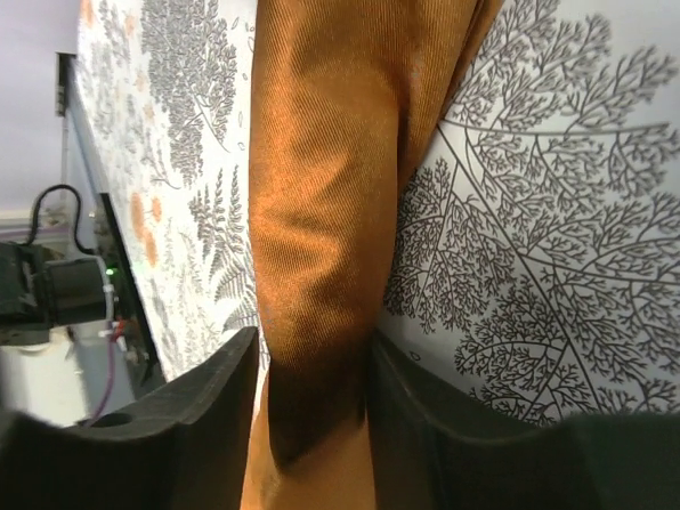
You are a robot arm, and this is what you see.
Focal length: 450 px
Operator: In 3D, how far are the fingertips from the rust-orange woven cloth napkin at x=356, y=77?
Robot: About 80 millimetres
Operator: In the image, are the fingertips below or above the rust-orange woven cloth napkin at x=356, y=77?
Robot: Below
